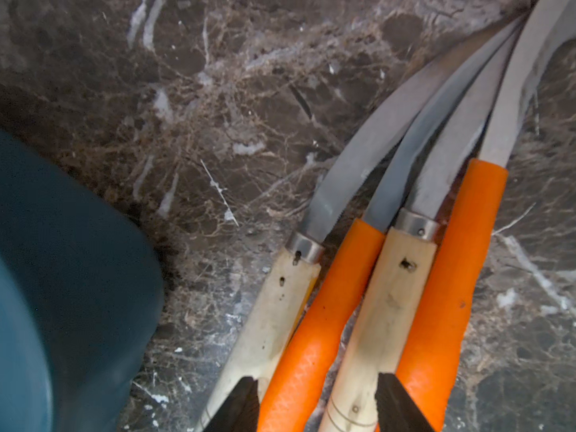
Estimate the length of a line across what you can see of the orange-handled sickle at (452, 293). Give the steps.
Actual size ≈ 2.0 cm
Edges: (425, 286), (471, 299)
Apparent size = √((471 - 425)² + (299 - 286)²) = 48 px
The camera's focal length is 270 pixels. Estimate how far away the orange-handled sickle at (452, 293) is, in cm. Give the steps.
Depth = focal length · actual size / apparent size = 270 · 2.0 / 48 = 11.2 cm
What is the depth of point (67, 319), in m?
0.08
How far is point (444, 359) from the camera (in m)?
0.12
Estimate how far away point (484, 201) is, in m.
0.10
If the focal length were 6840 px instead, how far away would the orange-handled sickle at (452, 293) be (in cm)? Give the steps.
Depth = focal length · actual size / apparent size = 6840 · 2.0 / 48 = 285.0 cm
